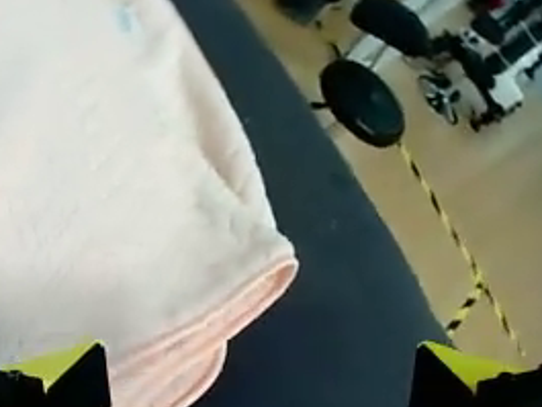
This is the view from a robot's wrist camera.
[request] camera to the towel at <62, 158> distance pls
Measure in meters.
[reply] 0.224 m
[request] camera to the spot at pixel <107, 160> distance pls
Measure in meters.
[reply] 0.240 m
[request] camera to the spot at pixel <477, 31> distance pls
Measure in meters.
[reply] 2.127 m
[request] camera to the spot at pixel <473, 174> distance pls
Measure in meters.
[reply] 2.175 m
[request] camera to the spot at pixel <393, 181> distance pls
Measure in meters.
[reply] 1.728 m
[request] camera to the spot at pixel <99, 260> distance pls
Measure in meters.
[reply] 0.208 m
